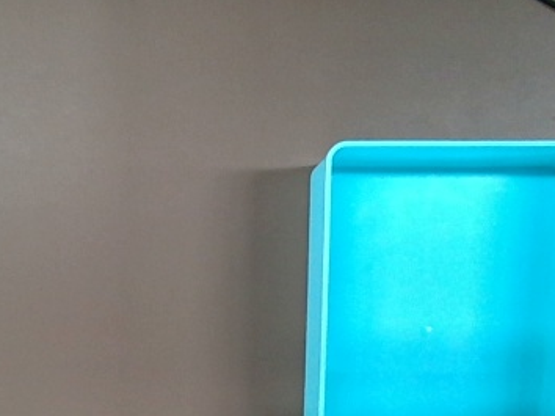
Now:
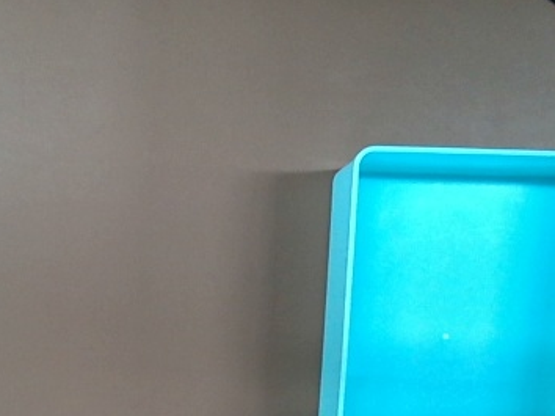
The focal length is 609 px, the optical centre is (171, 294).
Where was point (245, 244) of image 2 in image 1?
[225, 242]
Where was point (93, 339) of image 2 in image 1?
[76, 342]
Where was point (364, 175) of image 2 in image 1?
[337, 170]
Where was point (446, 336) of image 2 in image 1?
[429, 329]
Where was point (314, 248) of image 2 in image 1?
[294, 245]
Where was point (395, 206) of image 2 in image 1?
[371, 200]
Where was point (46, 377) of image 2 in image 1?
[30, 381]
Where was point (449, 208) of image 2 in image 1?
[428, 200]
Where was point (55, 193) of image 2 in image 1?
[34, 197]
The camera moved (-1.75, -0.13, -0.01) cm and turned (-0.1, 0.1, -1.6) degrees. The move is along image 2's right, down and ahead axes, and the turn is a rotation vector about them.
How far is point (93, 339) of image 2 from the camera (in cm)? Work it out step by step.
Match in image 1: (76, 342)
Lens distortion: small
With the camera's turn undone = (76, 342) rotated by (0.1, -0.1, 1.6) degrees = (74, 338)
Parallax in x = 74 - 93 = -19 px
Pixels from centre = 74 - 171 = -97 px
Depth = (focal length * move right - pixels from centre * move ahead) / parallax = (609 * (-1.75) - (-97) * (-0.01)) / (-19) = (-1065.75 - 0.97) / (-19) = -1066.72 / (-19) = 56.1 cm
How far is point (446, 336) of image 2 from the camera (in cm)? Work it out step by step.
Match in image 1: (429, 329)
Lens distortion: small
With the camera's turn undone = (429, 329) rotated by (0.1, -0.1, 1.6) degrees = (427, 335)
Parallax in x = 427 - 446 = -19 px
Pixels from centre = 427 - 171 = 256 px
Depth = (focal length * move right - pixels from centre * move ahead) / parallax = (609 * (-1.75) - 256 * (-0.01)) / (-19) = (-1065.75 - (-2.56)) / (-19) = -1063.19 / (-19) = 56.0 cm
